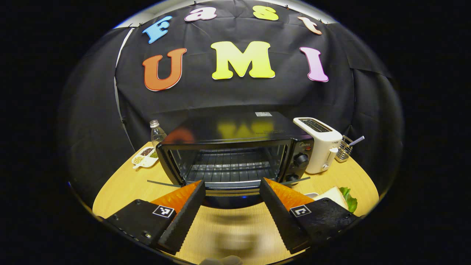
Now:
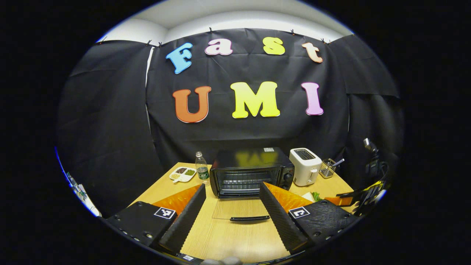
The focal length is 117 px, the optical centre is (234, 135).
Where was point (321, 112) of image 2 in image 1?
[325, 79]
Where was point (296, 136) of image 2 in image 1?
[296, 104]
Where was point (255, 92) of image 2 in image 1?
[242, 51]
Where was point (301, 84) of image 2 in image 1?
[300, 48]
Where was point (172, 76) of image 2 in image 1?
[145, 46]
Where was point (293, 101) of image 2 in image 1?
[291, 63]
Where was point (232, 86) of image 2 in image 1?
[212, 45]
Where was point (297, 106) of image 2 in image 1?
[296, 69]
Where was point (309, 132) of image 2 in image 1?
[312, 102]
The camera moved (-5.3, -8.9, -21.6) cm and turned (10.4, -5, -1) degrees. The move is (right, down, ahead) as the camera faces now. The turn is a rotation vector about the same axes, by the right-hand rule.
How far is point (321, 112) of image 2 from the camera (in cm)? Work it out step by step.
Match in image 1: (325, 79)
Lens distortion: too large to triangulate
Estimated depth ≈ 73.3 cm
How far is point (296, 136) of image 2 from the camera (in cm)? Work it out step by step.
Match in image 1: (296, 104)
Lens distortion: too large to triangulate
Estimated depth ≈ 81.2 cm
